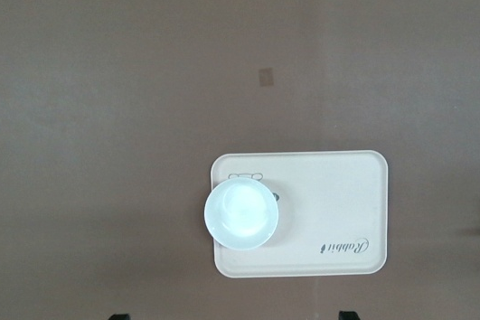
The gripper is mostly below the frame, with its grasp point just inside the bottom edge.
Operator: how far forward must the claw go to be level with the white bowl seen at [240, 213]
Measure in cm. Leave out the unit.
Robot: 43.7
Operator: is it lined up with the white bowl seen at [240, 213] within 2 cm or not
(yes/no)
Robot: no
